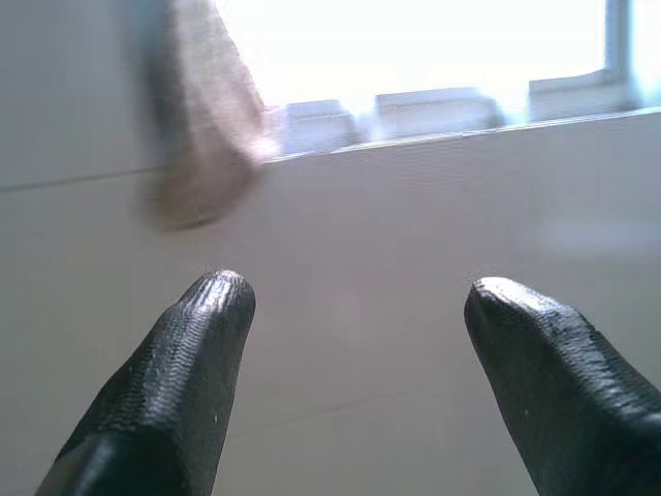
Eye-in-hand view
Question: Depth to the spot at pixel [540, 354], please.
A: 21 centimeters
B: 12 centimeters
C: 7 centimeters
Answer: C

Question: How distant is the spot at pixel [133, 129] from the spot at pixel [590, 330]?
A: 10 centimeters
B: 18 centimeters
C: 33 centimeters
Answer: C

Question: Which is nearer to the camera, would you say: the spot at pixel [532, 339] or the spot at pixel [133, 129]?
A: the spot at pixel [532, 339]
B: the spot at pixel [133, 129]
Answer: A

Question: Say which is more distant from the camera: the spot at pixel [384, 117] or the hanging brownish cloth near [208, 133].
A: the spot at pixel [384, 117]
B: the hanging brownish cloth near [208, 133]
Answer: A

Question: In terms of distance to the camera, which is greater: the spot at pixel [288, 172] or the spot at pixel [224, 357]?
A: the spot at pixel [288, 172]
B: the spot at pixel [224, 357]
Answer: A

